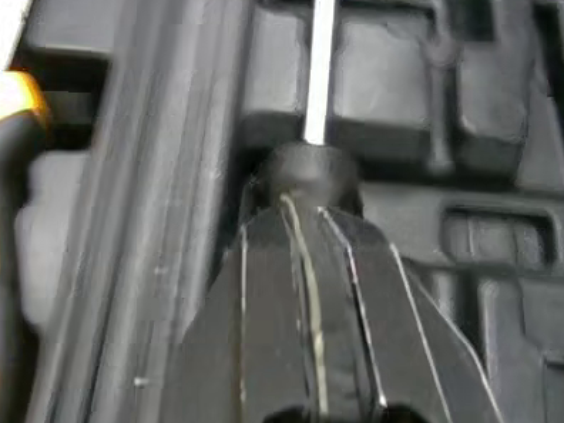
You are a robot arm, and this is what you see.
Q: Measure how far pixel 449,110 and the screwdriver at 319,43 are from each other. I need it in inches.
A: 1.3 inches
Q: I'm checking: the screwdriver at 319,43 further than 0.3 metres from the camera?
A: no
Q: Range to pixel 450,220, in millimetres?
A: 123 millimetres
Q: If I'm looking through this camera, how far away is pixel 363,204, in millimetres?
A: 124 millimetres
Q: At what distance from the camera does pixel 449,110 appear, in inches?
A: 5.1 inches
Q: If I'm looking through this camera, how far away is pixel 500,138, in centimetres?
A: 12.2 centimetres
